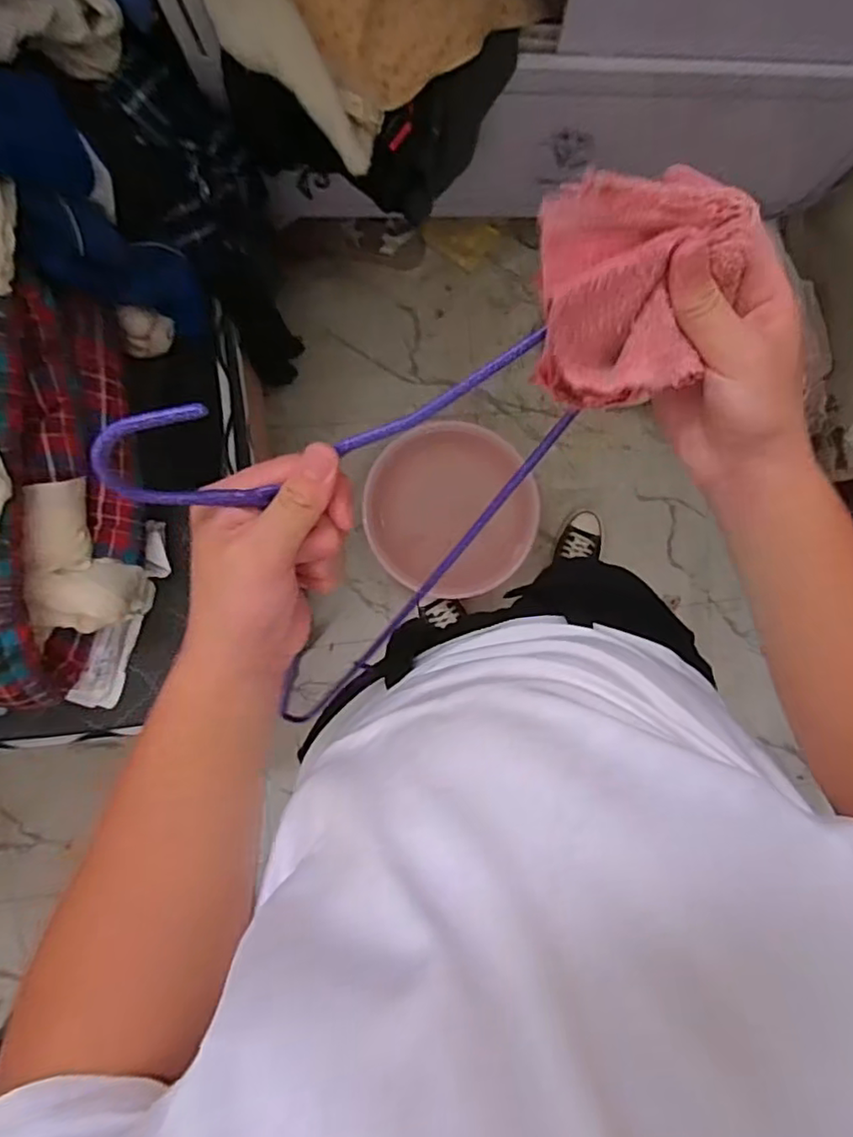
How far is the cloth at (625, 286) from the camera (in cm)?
29.9
